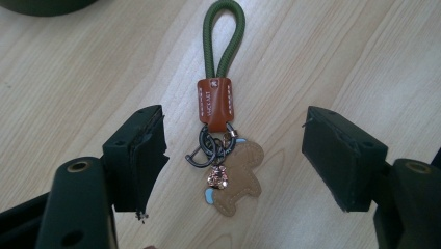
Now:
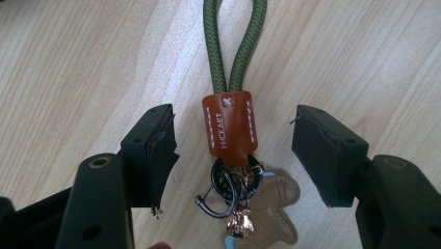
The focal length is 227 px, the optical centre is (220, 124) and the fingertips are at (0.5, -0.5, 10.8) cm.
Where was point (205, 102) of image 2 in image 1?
[199, 84]
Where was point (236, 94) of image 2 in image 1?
[221, 79]
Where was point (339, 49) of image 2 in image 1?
[293, 57]
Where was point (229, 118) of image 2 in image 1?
[214, 96]
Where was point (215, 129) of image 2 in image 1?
[204, 102]
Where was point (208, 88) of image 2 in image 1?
[202, 77]
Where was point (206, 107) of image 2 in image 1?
[199, 88]
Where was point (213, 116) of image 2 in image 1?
[204, 94]
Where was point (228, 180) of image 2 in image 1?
[211, 142]
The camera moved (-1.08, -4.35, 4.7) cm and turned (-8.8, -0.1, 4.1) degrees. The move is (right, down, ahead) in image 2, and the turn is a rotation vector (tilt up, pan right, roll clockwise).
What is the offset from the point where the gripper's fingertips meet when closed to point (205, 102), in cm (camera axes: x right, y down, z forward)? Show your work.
Match in image 1: (199, 84)
Lens distortion: small
Corrected for the turn = (199, 84) rotated by (8.8, 0.1, -4.1) degrees = (194, 48)
Parallax in y = 48 - 102 = -54 px
Pixels from centre = 48 - 124 = -76 px
Depth = (focal length * move down - pixels from centre * move ahead) / parallax = (227 * (-4.35) - (-76) * 4.7) / (-54) = (-987.45 - (-357.2)) / (-54) = -630.25 / (-54) = 11.7 cm
Right of the camera = (x - centre x) * depth / focal length = (205 - 220) * 11.7 / 227 = -0.8 cm
Down from the camera = (y - centre y) * depth / focal length = (102 - 124) * 11.7 / 227 = -1.1 cm
From the fingertips = (right, down, depth) - fingertips = (-0.8, -1.1, 11.7) - (0.5, -0.5, 10.8) = (-1.3, -0.6, 0.9) cm
Would closing now pinch that exact spot? maybe
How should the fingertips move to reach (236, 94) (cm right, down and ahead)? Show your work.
Match in image 1: (221, 79)
Lens distortion: small
Corrected for the turn = (221, 79) rotated by (8.8, 0.1, -4.1) degrees = (217, 41)
Parallax in y = 41 - 94 = -53 px
Pixels from centre = 41 - 124 = -83 px
Depth = (focal length * move down - pixels from centre * move ahead) / parallax = (227 * (-4.35) - (-83) * 4.7) / (-53) = (-987.45 - (-390.1)) / (-53) = -597.35 / (-53) = 11.3 cm
Right of the camera = (x - centre x) * depth / focal length = (236 - 220) * 11.3 / 227 = 0.8 cm
Down from the camera = (y - centre y) * depth / focal length = (94 - 124) * 11.3 / 227 = -1.5 cm
From the fingertips = (right, down, depth) - fingertips = (0.8, -1.5, 11.3) - (0.5, -0.5, 10.8) = (0.3, -1.0, 0.5) cm
Would closing now pinch that exact spot? maybe
